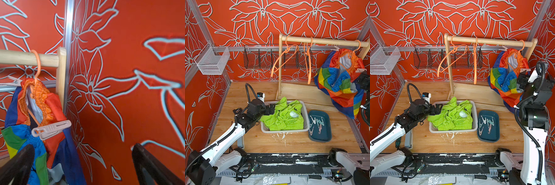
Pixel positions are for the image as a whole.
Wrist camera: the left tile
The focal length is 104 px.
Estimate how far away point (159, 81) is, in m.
0.202
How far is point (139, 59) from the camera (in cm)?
23.3
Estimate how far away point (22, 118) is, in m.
0.355
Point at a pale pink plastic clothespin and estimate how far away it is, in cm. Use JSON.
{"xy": [50, 129], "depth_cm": 17.5}
